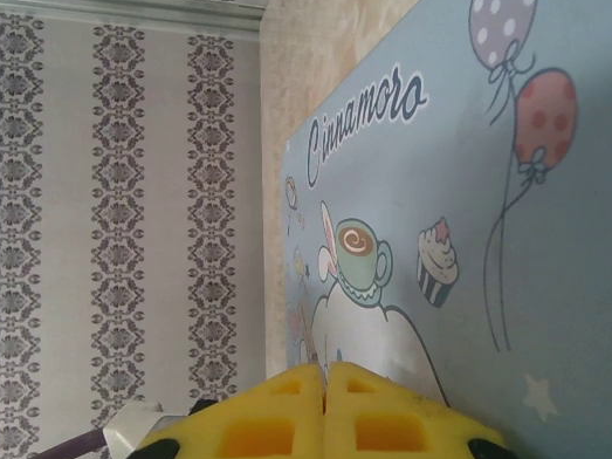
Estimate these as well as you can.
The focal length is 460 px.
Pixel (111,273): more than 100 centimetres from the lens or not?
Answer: nope
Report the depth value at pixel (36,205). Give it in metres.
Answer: 0.647 metres
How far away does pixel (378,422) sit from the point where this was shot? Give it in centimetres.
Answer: 7.2 centimetres
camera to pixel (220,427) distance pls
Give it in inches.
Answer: 2.7 inches
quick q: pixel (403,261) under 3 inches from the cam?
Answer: nope
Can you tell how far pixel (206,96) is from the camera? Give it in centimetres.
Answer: 71.4 centimetres
